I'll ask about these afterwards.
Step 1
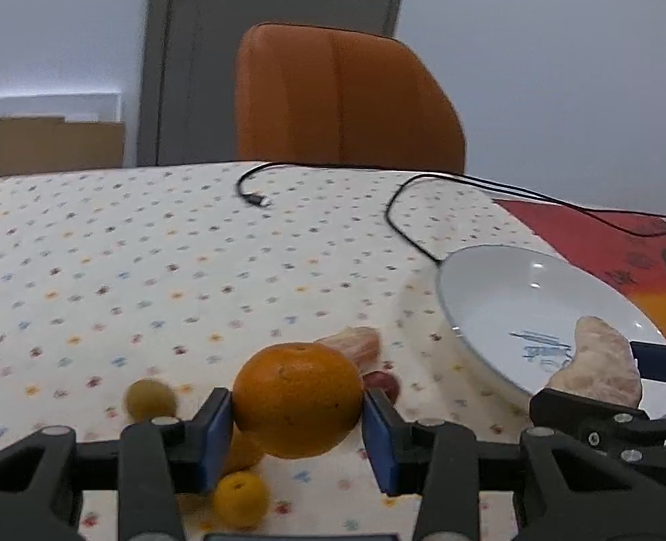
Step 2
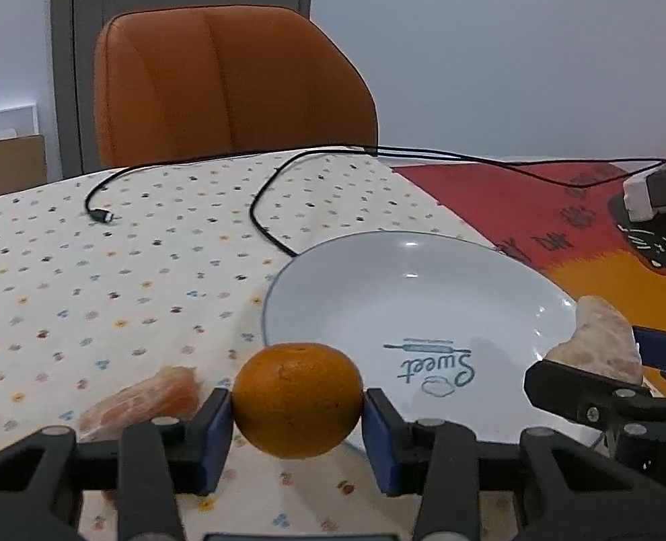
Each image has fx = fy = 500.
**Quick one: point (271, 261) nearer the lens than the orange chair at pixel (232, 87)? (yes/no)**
Yes.

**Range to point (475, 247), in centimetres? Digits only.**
35.6

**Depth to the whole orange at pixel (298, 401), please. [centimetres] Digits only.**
13.9

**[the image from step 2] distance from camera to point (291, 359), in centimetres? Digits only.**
14.6

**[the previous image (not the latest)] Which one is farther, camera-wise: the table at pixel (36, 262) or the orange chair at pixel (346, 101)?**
orange chair

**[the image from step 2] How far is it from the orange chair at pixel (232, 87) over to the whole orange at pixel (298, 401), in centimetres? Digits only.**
64.5

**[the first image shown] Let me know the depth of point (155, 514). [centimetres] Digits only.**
6.6

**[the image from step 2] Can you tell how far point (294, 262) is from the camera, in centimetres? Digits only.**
30.8

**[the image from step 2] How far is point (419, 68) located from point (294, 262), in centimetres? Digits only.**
111.3

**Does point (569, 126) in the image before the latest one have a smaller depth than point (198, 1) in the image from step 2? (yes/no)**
Yes.

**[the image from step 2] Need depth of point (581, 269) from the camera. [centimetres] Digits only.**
44.0

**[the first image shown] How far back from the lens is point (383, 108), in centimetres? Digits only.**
80.7

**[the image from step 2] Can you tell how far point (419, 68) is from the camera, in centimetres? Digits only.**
125.1

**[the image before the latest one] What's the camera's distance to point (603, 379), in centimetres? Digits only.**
20.4

